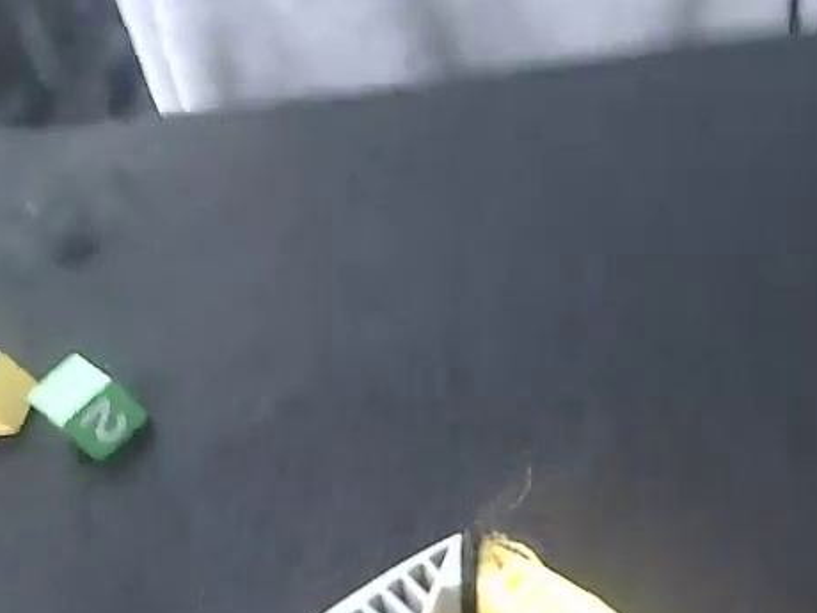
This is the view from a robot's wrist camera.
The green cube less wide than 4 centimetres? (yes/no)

yes

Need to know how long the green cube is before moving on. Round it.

4 centimetres

